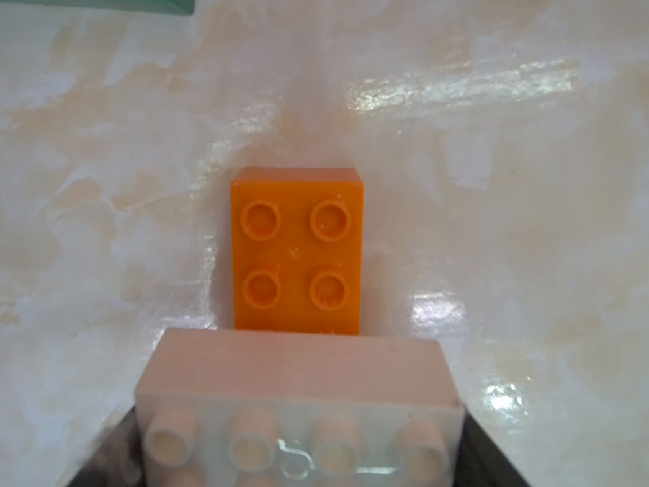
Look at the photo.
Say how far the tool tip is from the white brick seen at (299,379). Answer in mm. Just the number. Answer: 26
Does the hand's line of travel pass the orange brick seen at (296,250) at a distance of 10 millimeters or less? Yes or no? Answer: No
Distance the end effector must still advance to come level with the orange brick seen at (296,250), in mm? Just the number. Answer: 21
